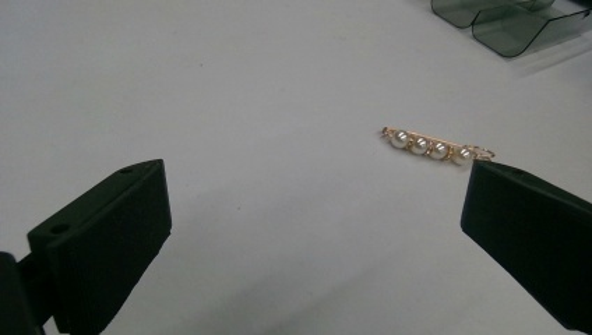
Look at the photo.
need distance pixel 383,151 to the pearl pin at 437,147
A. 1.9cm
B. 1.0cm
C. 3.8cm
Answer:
C
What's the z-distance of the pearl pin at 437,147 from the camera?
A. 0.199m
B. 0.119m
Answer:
A
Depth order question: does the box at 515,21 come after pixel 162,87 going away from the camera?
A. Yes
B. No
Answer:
A
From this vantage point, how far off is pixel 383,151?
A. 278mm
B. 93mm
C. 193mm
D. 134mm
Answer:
C
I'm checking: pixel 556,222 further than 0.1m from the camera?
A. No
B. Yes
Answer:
A
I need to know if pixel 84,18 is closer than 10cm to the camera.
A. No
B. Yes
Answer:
A
